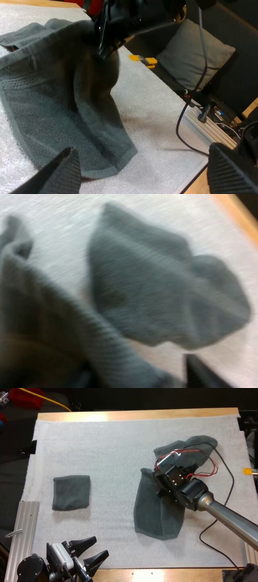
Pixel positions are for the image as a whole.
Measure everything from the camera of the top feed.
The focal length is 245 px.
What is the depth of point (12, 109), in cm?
41.8
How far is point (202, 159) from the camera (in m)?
0.491
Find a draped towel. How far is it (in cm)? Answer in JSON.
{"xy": [57, 113], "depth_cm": 43.6}
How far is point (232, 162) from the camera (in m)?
0.082
